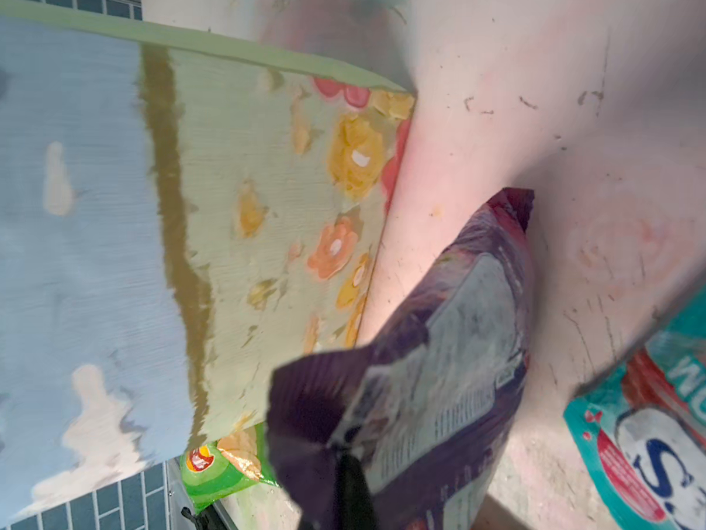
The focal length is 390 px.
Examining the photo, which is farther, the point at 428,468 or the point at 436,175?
the point at 436,175

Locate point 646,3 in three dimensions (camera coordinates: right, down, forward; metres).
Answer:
(0.104, -0.087, 0.144)

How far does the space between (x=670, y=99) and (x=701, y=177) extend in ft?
0.089

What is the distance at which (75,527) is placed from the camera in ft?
2.303

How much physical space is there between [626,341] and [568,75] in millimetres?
102

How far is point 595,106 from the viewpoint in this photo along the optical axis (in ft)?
0.521

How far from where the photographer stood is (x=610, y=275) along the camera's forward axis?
163mm

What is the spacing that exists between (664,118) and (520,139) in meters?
0.051

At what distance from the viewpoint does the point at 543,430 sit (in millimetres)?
192

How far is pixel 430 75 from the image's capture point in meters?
0.214

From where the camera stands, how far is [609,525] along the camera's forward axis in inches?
6.99

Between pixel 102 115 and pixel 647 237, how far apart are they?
0.635ft

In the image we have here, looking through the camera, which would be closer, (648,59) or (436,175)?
(648,59)

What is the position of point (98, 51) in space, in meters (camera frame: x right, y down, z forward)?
(-0.077, -0.060, 0.112)

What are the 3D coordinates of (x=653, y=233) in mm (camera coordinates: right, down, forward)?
(109, -11, 151)

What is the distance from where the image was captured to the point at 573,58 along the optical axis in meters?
0.163

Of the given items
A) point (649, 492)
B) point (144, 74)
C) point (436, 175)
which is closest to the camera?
point (144, 74)

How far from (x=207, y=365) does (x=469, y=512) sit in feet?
0.407

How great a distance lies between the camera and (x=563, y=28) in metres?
0.164

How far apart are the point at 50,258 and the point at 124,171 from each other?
0.114 feet

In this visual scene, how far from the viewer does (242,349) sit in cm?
19.8

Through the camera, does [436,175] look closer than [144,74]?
No

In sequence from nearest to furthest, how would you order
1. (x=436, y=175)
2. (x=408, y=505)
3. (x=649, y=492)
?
(x=408, y=505)
(x=649, y=492)
(x=436, y=175)
